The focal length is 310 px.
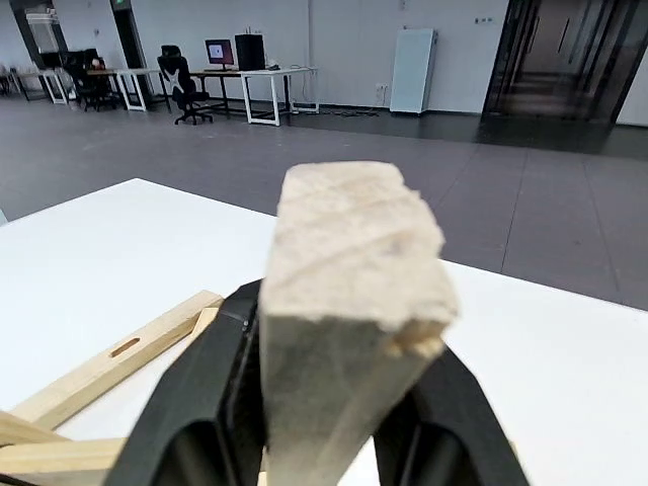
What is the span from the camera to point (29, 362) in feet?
0.965

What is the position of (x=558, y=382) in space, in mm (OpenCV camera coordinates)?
(196, 100, 256)

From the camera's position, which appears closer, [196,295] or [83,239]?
[196,295]

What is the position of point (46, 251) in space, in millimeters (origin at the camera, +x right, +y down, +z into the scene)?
(-413, -15, 458)

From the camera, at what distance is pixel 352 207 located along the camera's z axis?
0.220 ft

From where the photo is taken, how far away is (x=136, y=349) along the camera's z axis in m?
0.286

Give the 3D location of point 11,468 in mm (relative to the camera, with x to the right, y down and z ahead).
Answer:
(-136, 90, 129)

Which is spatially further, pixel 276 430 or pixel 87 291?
pixel 87 291

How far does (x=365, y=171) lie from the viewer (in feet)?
0.255

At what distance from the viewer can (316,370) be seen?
56mm

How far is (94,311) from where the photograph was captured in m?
0.351

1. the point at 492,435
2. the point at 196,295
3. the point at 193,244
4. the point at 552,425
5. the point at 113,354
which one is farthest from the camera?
the point at 193,244

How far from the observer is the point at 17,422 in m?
0.152

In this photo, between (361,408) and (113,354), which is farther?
(113,354)

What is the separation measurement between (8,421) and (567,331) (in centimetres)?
41.7

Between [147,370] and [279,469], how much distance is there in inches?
10.21

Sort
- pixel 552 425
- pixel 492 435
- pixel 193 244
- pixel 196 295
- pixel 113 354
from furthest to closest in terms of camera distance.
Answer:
pixel 193 244, pixel 196 295, pixel 113 354, pixel 552 425, pixel 492 435

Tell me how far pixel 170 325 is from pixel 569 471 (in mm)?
346

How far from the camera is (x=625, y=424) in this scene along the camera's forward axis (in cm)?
22.4

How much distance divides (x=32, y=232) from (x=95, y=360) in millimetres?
386

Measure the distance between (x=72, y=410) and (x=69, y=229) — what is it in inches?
15.12

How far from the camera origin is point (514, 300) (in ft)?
1.092

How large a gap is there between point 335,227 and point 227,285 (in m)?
0.340
